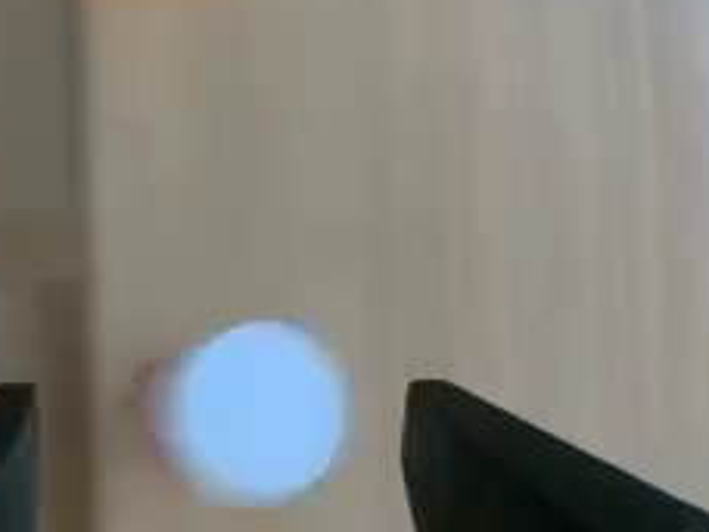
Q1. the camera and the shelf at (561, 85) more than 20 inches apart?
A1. no

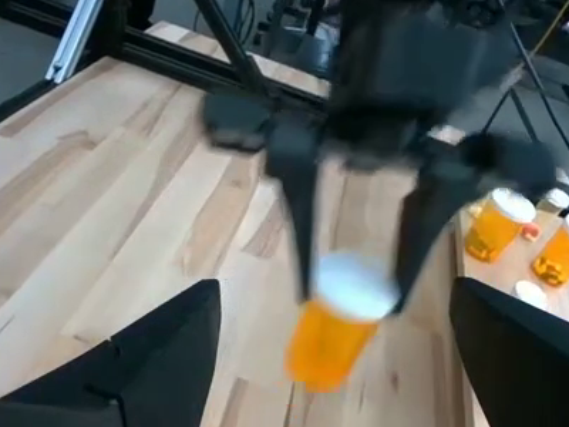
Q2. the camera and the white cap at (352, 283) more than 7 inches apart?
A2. yes

